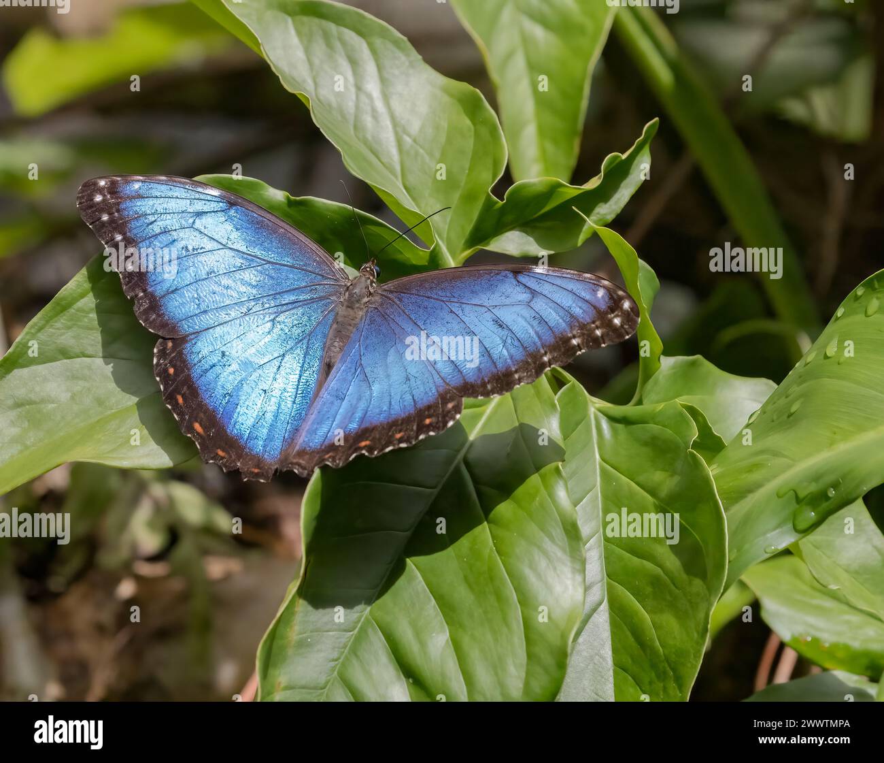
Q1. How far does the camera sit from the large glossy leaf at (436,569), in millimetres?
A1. About 229 mm.

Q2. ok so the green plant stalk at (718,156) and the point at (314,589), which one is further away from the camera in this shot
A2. The green plant stalk at (718,156).

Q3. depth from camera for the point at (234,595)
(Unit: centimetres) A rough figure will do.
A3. About 37 cm.

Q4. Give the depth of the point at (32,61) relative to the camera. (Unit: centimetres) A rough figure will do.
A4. About 37 cm.

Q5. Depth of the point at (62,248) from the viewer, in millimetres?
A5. About 422 mm.

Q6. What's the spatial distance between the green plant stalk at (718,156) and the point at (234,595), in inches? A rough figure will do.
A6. About 7 in.

